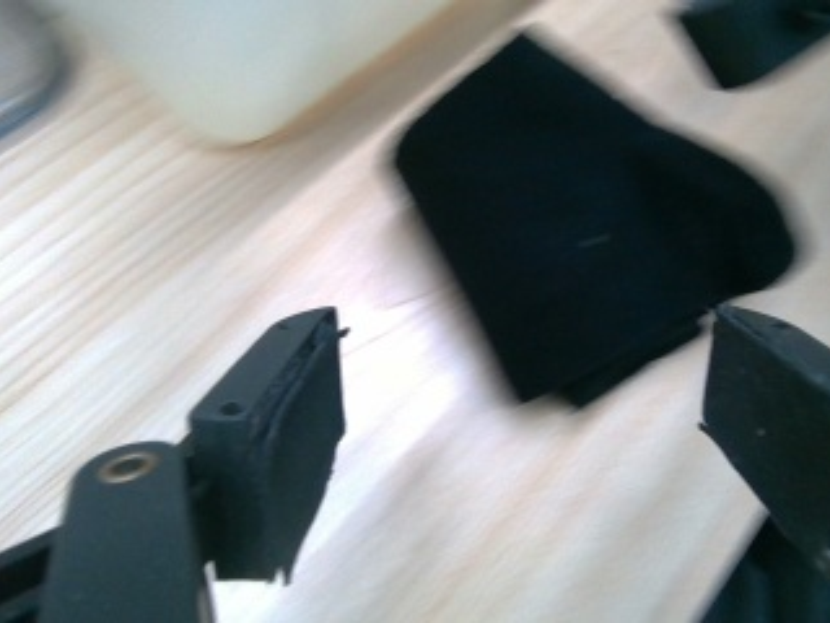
Query: After a left-right mirror of this image, would the part of the cream divided tray seen at (245, 61) sit in the right or left half?
Result: Right.
Query: Rotate the picture 90 degrees clockwise: which edge, bottom or top, is the cream divided tray seen at (245, 61) now closer to?
Result: Top.
